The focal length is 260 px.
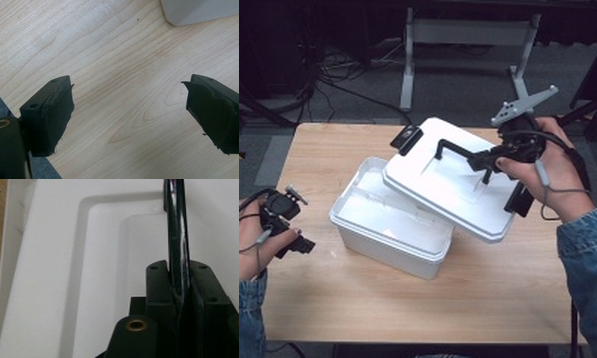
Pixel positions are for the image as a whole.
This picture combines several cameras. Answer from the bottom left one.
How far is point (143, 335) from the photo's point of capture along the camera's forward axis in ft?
0.22

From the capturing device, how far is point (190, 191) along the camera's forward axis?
0.19m

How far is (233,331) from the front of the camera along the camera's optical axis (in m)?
0.06

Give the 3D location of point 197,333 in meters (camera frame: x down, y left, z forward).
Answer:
(0.020, -0.025, 0.080)

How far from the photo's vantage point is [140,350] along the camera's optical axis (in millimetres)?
61

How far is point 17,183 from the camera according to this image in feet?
1.55

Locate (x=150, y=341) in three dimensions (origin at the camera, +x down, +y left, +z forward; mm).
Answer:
(18, -8, 63)

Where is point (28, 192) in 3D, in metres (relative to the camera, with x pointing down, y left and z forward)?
(-0.133, 0.158, 0.480)

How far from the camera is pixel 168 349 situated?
0.08 m

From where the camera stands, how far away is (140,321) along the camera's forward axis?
72 millimetres

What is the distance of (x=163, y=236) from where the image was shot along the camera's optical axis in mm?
185

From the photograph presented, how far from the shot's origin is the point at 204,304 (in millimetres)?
72
